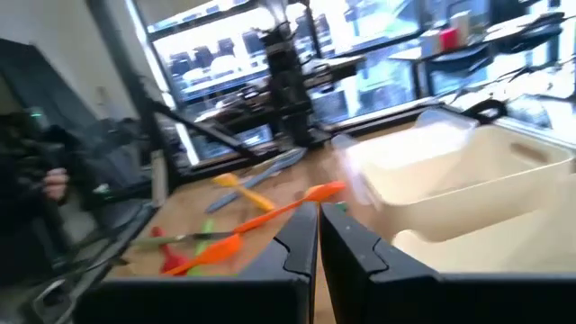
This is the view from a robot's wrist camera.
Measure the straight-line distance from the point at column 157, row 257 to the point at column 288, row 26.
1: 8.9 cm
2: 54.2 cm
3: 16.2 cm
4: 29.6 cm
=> 2
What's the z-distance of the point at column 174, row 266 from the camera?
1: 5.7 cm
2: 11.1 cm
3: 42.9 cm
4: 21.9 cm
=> 3
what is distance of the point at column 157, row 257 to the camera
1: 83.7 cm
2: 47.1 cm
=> 2
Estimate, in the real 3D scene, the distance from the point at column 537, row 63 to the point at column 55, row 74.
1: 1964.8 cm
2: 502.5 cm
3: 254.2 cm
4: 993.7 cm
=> 2
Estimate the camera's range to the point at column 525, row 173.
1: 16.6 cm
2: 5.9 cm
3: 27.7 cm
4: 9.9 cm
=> 3
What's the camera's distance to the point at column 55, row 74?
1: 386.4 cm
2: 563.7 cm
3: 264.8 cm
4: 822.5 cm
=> 3
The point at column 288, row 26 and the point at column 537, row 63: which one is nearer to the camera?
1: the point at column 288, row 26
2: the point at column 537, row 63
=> 1
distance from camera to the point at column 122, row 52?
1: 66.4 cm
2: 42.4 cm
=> 1
